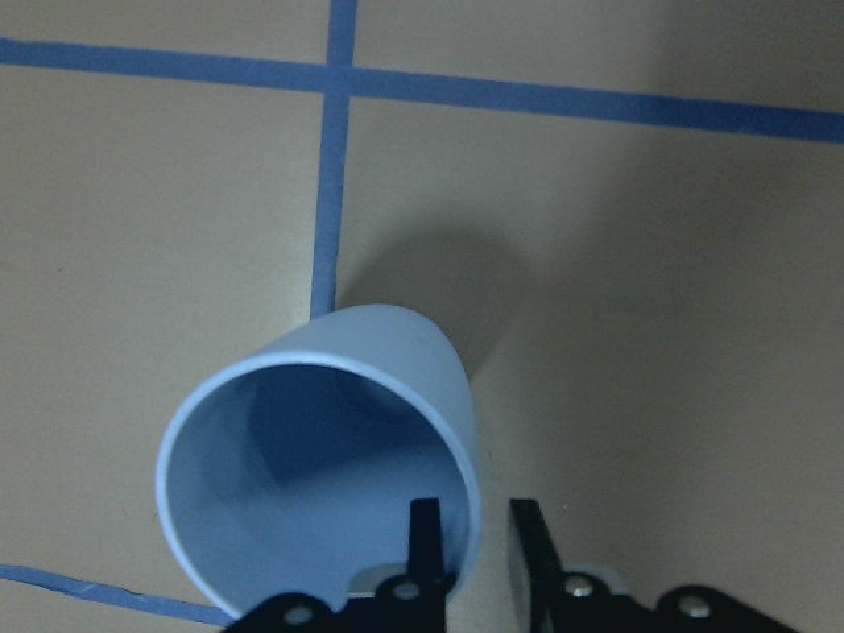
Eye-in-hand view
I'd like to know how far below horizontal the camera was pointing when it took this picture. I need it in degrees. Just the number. 75
